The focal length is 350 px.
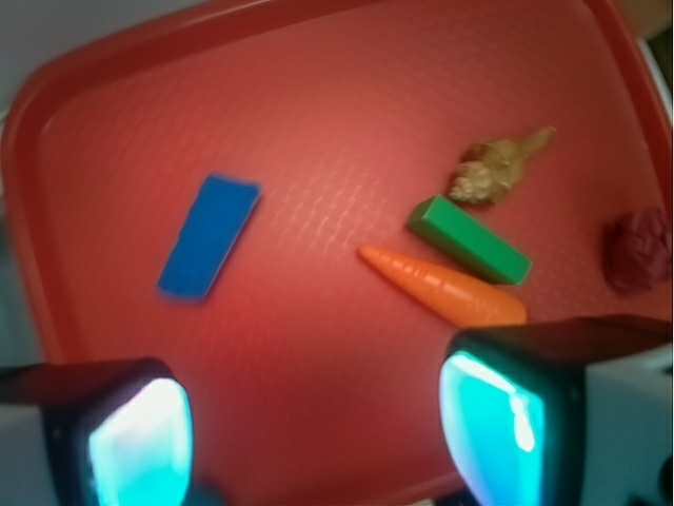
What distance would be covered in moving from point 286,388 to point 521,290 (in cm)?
14.7

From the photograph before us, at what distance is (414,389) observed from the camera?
0.644 ft

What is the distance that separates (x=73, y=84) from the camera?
18.6 centimetres

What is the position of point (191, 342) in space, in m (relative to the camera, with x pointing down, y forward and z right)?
(0.047, 0.191, -0.072)

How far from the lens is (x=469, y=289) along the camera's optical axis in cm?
18.1

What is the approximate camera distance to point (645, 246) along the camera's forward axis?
0.565 ft

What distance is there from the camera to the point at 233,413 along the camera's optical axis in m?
0.192

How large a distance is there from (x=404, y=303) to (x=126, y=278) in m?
0.156

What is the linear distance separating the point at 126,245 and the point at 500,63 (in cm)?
24.5

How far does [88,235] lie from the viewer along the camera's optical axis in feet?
0.621

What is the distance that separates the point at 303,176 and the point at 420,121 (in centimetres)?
7.5

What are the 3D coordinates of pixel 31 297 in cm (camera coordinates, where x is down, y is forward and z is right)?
(2.1, 17.6, -15.6)

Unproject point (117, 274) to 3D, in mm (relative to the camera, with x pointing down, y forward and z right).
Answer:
(9, 190, -113)

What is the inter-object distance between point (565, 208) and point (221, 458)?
249 mm

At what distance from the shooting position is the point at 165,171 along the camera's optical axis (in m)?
0.192

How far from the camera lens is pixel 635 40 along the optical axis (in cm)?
19.8

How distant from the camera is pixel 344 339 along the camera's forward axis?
0.195m

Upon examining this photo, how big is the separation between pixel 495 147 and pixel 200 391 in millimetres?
206
